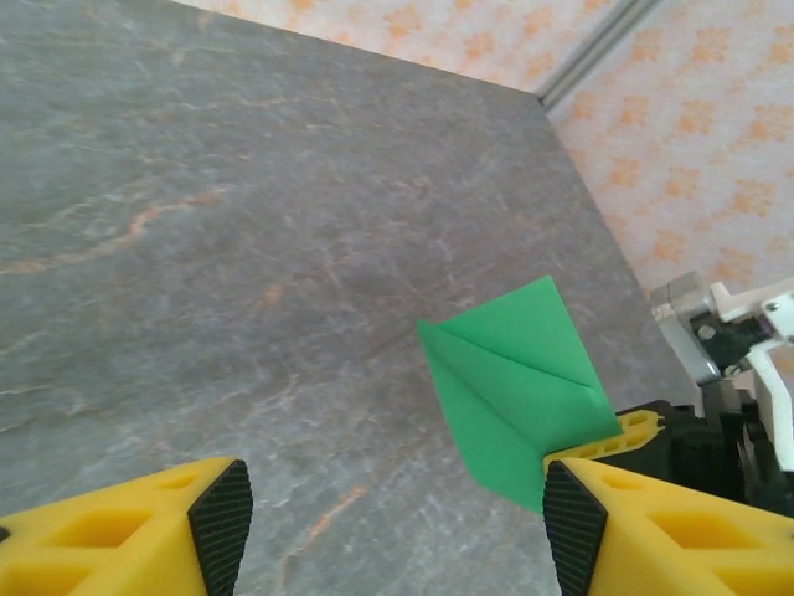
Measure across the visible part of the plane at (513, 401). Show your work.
Real size ~ 9.1 cm
Endpoints: (451, 430), (592, 365)
Size in pixels = sqrt((592 - 451)**2 + (430 - 365)**2) = 155 px
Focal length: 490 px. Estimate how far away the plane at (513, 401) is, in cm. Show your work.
Depth = focal length * real size / size in pixels = 490 * 9.1 / 155 = 28.8 cm
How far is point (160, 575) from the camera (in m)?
0.061
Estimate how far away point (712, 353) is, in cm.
19.9
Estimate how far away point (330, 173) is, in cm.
49.8
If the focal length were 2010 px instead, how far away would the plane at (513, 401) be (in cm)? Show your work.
Depth = focal length * real size / size in pixels = 2010 * 9.1 / 155 = 118.0 cm
